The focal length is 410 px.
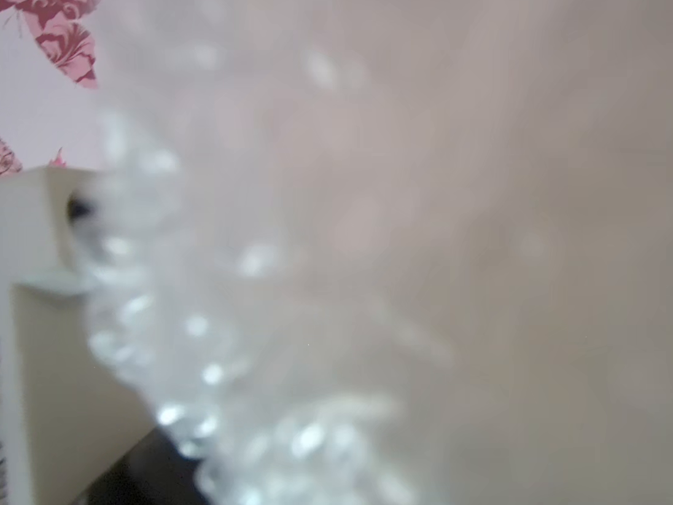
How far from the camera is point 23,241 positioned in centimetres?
12.1

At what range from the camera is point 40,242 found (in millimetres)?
120

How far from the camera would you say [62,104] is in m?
0.545

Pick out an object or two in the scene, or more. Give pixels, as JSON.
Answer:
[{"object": "bubble wrap", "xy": [287, 338]}]

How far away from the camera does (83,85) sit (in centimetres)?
54.6

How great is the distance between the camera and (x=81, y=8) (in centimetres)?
53.6
